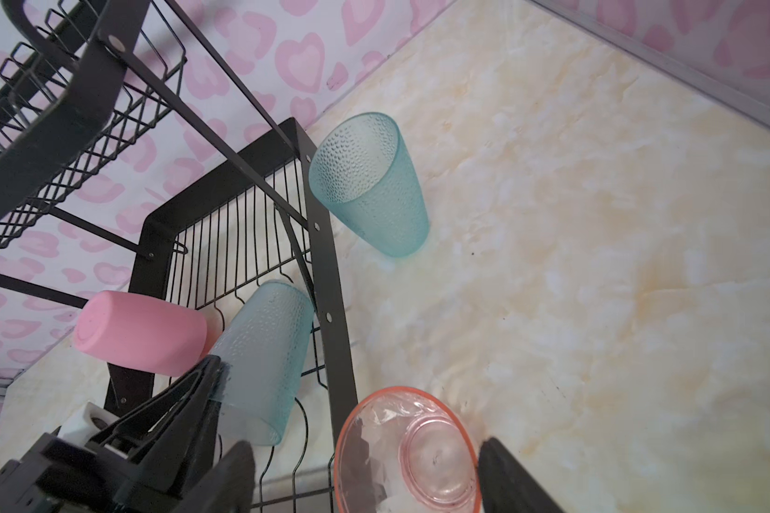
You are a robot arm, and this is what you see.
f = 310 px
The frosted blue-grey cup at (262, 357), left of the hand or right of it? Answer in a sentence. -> The frosted blue-grey cup at (262, 357) lies to the gripper's left.
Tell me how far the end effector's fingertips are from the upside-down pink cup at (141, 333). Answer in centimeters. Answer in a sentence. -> From the end effector fingertips to the upside-down pink cup at (141, 333) it is 31.5 centimeters.
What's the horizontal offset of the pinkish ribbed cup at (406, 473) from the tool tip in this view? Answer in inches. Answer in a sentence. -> To line the gripper up with the pinkish ribbed cup at (406, 473), it needs to move 1.4 inches right.
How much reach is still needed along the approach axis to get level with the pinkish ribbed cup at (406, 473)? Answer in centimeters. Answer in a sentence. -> Projected onto the approach axis, the distance from the fingertips to the pinkish ribbed cup at (406, 473) comes to 9.5 centimeters.
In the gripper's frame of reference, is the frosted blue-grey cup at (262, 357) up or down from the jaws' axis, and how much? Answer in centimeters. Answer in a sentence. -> The gripper's vertical error to the frosted blue-grey cup at (262, 357), expressed in its own frame, is 6.1 centimeters down.
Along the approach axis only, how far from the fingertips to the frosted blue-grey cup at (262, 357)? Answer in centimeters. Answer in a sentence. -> Measured along the approach axis, the fingertips are short of the frosted blue-grey cup at (262, 357) by 11.9 centimeters.
